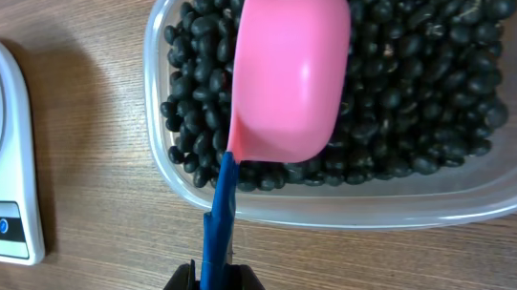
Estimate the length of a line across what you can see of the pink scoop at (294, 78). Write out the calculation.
Real span ≈ 3.7 cm
Opposite edges: (234, 74), (342, 82)
Apparent span = √((342 - 234)² + (82 - 74)²) = 108 px
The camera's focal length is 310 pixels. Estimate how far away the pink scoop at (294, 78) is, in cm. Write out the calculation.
Distance from the camera = focal length × real span / apparent span = 310 × 3.7 / 108 = 10.6 cm
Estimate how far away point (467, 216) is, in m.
0.10
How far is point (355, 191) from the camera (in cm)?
14.5
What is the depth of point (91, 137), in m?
0.26
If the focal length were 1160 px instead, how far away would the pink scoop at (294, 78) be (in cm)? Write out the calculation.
Distance from the camera = focal length × real span / apparent span = 1160 × 3.7 / 108 = 39.7 cm
